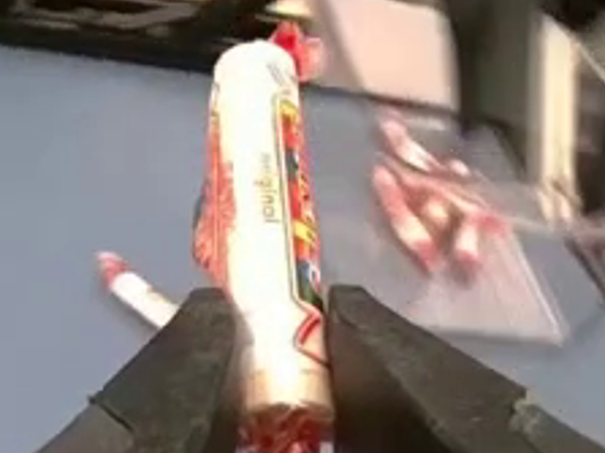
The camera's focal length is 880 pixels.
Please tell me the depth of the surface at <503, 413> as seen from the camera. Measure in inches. 3.0
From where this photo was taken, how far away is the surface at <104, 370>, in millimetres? 365
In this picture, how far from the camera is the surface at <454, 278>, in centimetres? 47.6
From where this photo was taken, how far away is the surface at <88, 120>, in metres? 0.500
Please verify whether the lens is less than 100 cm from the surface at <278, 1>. yep
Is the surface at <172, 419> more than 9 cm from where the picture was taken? nope
